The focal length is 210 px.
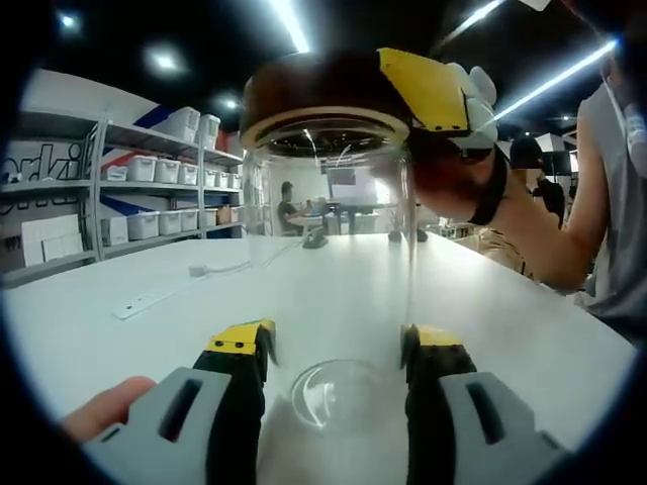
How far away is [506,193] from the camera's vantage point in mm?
137

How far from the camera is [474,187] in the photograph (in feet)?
0.478

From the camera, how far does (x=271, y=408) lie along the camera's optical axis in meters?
0.098

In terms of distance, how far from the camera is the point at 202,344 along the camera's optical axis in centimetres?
16.4

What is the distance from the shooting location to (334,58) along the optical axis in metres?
0.061

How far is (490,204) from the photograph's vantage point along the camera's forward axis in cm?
14.7

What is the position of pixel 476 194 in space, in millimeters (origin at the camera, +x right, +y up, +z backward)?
(124, 37, -148)

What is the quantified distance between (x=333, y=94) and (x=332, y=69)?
0.013m

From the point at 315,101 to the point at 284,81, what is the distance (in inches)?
0.65

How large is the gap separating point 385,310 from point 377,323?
32 millimetres

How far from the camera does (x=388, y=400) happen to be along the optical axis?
101 millimetres

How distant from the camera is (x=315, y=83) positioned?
0.201 feet

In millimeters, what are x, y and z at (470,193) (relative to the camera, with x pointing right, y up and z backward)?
(118, 38, -150)

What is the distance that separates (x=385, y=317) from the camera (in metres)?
0.223

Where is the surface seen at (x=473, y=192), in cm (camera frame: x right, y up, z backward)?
(12.1, 3.8, -14.8)
